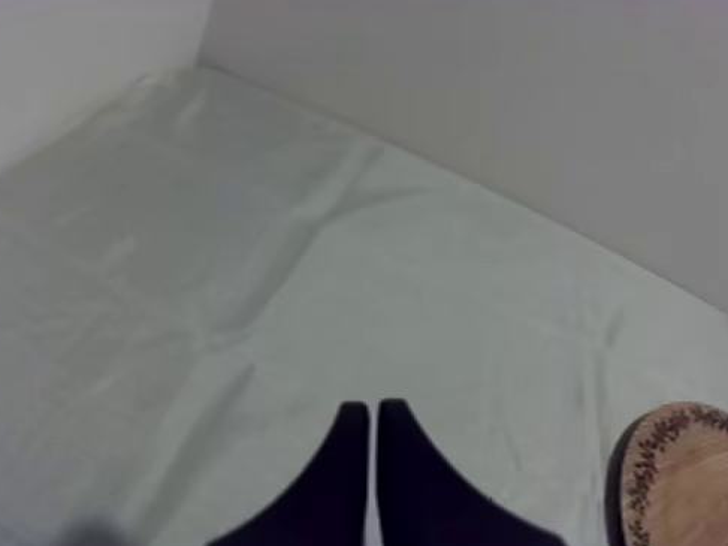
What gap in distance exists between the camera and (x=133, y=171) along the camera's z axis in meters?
0.492

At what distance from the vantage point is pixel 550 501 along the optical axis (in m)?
0.339

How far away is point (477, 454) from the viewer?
35.7 cm

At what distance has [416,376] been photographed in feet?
1.307

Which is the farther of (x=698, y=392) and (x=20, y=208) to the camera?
(x=698, y=392)

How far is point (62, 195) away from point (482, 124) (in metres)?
0.447

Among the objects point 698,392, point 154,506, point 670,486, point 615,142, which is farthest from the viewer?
point 615,142

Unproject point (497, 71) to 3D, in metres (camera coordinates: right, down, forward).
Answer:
(0.148, -0.224, 0.603)

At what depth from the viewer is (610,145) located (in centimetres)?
60.1

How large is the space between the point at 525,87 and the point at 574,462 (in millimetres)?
410

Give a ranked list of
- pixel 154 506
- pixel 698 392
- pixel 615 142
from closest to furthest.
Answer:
pixel 154 506 < pixel 698 392 < pixel 615 142

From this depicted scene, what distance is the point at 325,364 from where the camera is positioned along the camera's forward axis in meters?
0.383

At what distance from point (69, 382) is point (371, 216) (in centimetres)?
31.9

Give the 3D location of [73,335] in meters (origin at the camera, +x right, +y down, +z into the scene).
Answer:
(-0.186, 0.040, 0.337)

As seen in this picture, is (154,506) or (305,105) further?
(305,105)

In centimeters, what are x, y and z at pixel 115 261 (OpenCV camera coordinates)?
(-18.4, -0.9, 40.1)

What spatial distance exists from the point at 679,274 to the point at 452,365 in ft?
1.305

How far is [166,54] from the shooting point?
0.632 meters

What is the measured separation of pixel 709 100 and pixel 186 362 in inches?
23.31

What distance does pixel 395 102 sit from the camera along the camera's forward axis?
0.651 metres

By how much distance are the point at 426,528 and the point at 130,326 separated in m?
0.333

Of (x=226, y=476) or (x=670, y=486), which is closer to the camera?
(x=226, y=476)

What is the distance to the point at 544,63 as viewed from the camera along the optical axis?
58.6 cm
